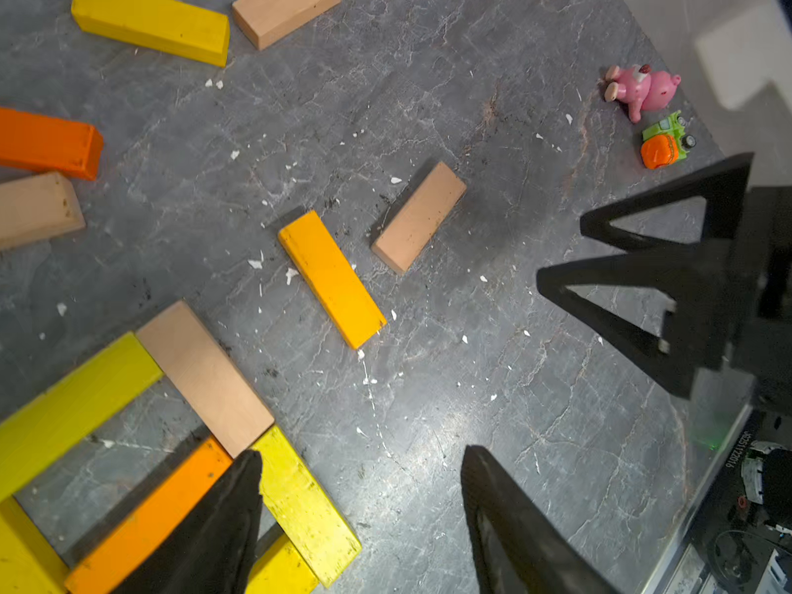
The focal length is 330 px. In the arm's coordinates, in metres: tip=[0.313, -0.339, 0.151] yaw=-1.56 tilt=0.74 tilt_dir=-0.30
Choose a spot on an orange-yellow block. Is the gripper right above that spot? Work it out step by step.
Orange-yellow block: at (45, 149)
Going straight down, the gripper lands at: (310, 413)
Gap right in the picture ≈ -0.159 m
Gap up in the picture ≈ 0.144 m
Picture right, in the arm's axes = (cos(yaw), sin(yaw)) = (cos(-1.56), sin(-1.56)) = (0.011, -1.000)
Picture up, in the arm's axes = (-sin(yaw), cos(yaw)) = (1.000, 0.011)
Move = gap right × picture right + gap up × picture up = -0.159 × (0.011, -1.000) + 0.144 × (1.000, 0.011) = (0.142, 0.161) m
Goal = tip + move = (0.313, -0.339) + (0.142, 0.161) = (0.455, -0.178) m
Distance to move = √(0.142² + 0.161²) = 0.215 m
Lined up (within 0.02 m)? 0.215 ≥ 0.02, so no
